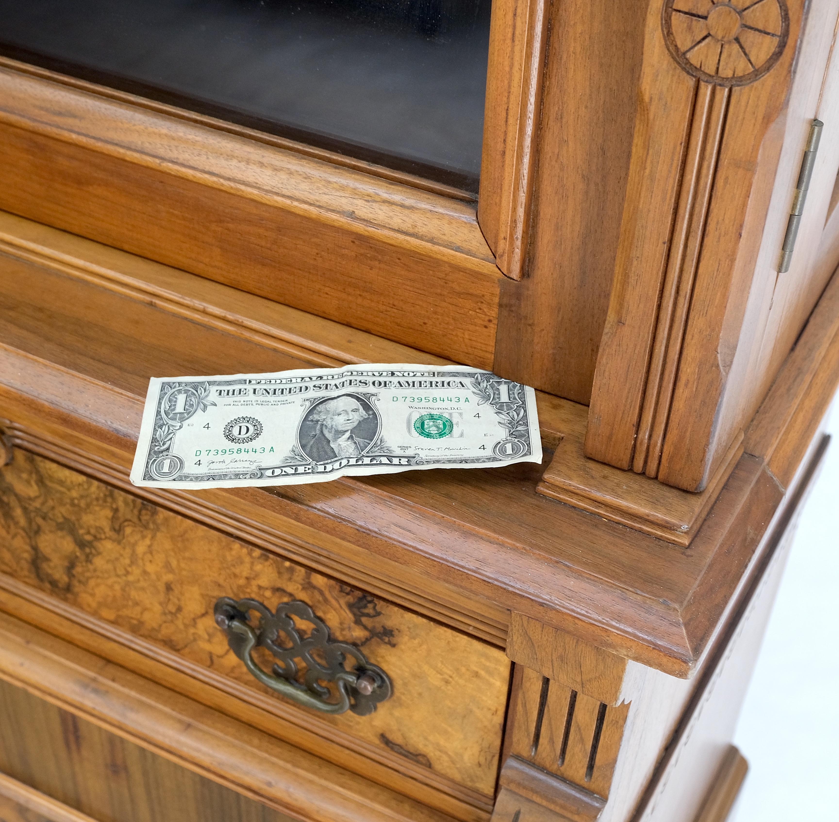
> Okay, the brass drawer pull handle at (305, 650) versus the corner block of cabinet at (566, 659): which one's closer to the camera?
the corner block of cabinet
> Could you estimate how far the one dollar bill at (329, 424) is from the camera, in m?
The depth is 0.561 m.
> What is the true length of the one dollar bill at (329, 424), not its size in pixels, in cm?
15.3 cm, roughly.
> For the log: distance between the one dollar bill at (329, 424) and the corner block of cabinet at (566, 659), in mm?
It comes to 127 mm.
